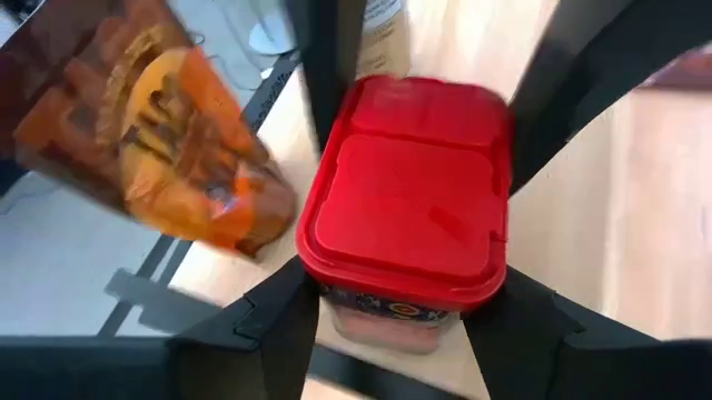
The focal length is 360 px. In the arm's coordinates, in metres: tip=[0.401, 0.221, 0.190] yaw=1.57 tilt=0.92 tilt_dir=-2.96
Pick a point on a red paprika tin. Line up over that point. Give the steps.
Red paprika tin: pixel (402, 231)
Where the gripper would land: (392, 266)
Gap right in the picture ≈ 0.007 m
Gap up in the picture ≈ -0.005 m (measured parallel to the ground, though from here the point appears above the landing spot)
Picture right, in the arm's axes = (cos(yaw), sin(yaw)) = (cos(1.57), sin(1.57)) = (0.001, 1.000)
Picture up, in the arm's axes = (-sin(yaw), cos(yaw)) = (-1.000, 0.001)
Move = gap right × picture right + gap up × picture up = 0.007 × (0.001, 1.000) + (-0.005) × (-1.000, 0.001) = (0.005, 0.007) m
Target = tip + move = (0.401, 0.221) + (0.005, 0.007) = (0.406, 0.228) m
Distance to move = √(0.005² + 0.007²) = 0.009 m
Already lined up (within 0.02 m)? 0.009 < 0.02, so yes
